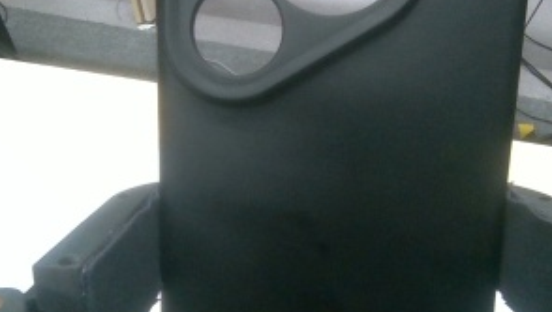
**Question:** does the black phone case near (335, 192) sit further than 3.4 cm away from the lens
A: Yes B: No
**Answer:** A

**Question:** whats closer to the camera the spot at (263, 51) or the spot at (49, 79)
A: the spot at (263, 51) B: the spot at (49, 79)
**Answer:** B

**Question:** For my depth test, please say which of the spot at (378, 66) and the spot at (8, 119) is the farther object.
A: the spot at (378, 66) B: the spot at (8, 119)
**Answer:** B

